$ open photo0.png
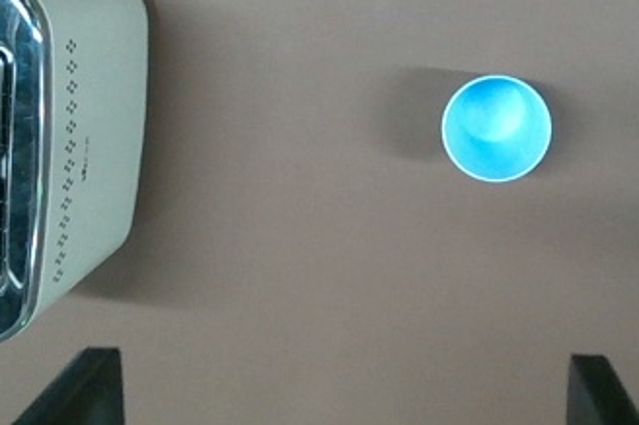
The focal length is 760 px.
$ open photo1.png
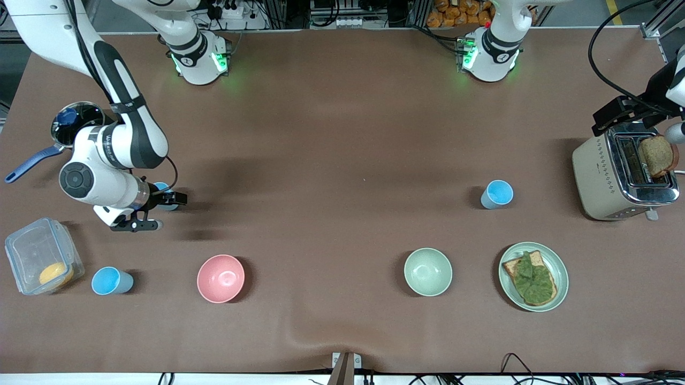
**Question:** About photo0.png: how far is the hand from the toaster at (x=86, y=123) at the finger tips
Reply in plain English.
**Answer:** I estimate 0.407 m.

